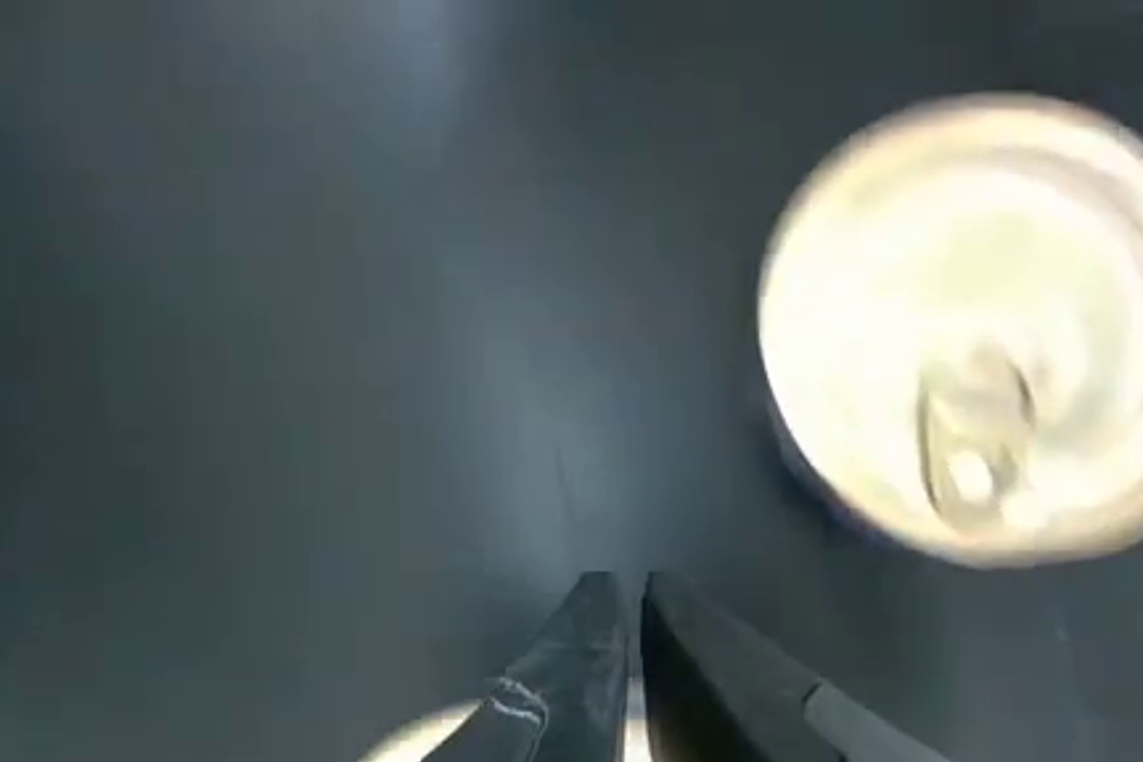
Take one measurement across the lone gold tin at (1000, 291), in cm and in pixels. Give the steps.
Real size ≈ 9.3 cm
Endpoints: (976, 96), (1034, 563)
Apparent size = sqrt((1034 - 976)^2 + (563 - 96)^2) = 471 px
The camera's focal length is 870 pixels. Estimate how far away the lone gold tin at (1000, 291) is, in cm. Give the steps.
Depth = focal length * real size / apparent size = 870 * 9.3 / 471 = 17.2 cm
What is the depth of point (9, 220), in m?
0.249
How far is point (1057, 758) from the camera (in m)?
0.194
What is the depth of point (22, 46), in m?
0.255
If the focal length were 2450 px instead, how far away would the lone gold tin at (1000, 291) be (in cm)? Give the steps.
Depth = focal length * real size / apparent size = 2450 * 9.3 / 471 = 48.4 cm
